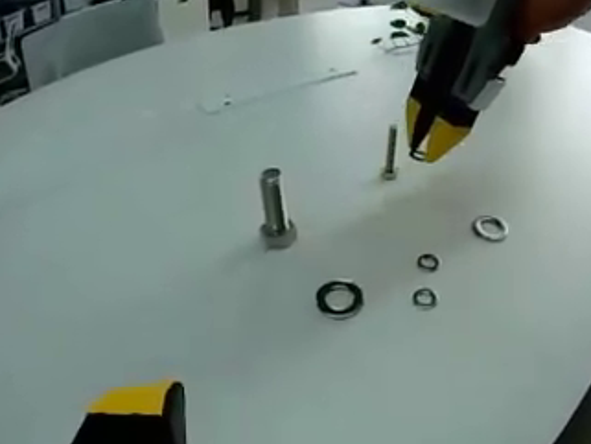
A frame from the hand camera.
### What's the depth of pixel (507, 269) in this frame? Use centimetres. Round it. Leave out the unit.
29

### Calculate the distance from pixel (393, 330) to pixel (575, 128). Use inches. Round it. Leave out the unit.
20

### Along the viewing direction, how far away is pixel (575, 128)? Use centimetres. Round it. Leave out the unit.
50

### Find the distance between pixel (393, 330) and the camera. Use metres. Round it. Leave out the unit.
0.26

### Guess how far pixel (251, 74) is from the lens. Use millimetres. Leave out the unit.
703

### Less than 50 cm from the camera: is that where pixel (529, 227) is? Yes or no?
Yes

